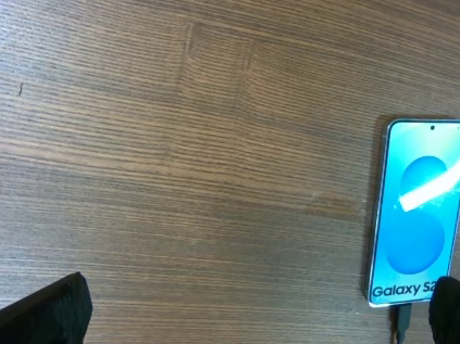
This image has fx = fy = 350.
Relative to the end effector, the phone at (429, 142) falls on the right.
Looking down the gripper's axis, the fingertips are behind the phone by 0.163 m.
